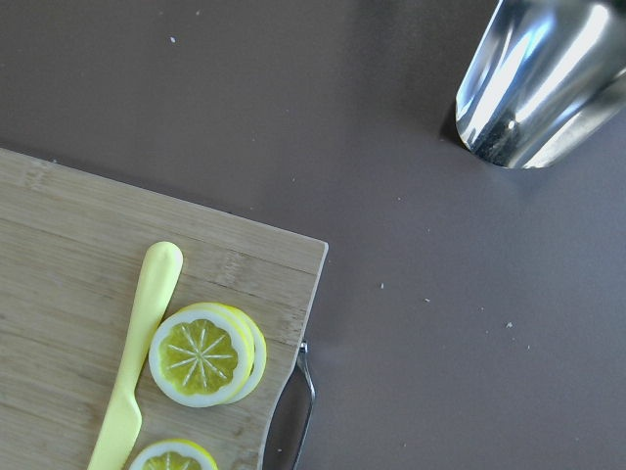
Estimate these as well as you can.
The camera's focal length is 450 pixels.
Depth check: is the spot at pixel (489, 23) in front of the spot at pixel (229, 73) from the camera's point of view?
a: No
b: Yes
b
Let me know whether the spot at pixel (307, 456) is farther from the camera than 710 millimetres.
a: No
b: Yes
a
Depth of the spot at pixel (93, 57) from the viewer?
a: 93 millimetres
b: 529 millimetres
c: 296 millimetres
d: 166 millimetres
c
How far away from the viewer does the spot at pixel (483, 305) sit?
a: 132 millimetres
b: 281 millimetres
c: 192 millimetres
b
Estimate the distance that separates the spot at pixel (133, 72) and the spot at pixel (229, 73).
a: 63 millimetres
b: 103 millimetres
a
